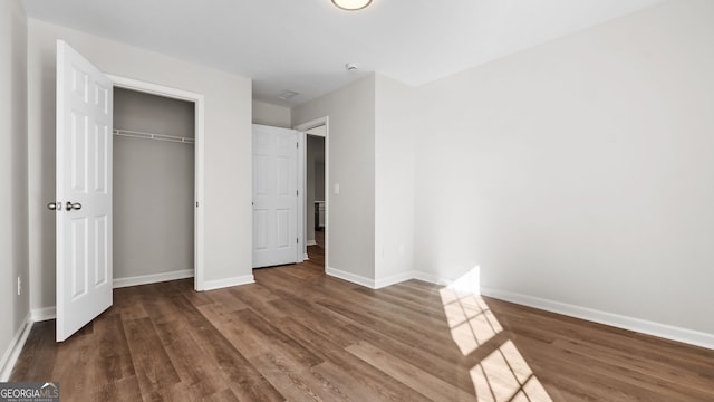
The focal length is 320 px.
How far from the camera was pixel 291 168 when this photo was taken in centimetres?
509

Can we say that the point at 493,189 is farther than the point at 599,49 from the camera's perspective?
Yes

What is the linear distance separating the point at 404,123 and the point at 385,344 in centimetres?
279

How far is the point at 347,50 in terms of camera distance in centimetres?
321

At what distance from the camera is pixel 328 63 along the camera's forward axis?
11.5 ft

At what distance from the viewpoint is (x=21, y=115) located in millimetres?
2457

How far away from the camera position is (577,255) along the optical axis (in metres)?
2.85

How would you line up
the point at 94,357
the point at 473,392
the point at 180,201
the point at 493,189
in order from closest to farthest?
1. the point at 473,392
2. the point at 94,357
3. the point at 493,189
4. the point at 180,201

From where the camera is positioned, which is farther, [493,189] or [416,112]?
[416,112]

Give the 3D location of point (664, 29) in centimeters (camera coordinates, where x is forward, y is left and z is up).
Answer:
(244, -237, 132)

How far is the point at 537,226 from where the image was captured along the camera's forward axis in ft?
10.2

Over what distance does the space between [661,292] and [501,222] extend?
51.8 inches

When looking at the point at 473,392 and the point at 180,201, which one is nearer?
the point at 473,392

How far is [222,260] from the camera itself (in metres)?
3.75

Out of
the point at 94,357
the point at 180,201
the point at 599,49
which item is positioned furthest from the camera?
the point at 180,201

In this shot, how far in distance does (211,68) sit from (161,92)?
622 mm

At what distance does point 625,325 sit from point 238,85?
4.57 m

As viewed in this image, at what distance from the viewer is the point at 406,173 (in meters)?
4.20

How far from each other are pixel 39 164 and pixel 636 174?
4.95 metres

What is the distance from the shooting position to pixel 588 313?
2768mm

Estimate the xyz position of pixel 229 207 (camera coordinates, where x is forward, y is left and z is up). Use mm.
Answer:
(3799, 1531, -74)

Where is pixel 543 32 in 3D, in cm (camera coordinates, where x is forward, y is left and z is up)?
(285, -168, 151)

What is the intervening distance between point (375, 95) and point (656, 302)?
10.5 feet
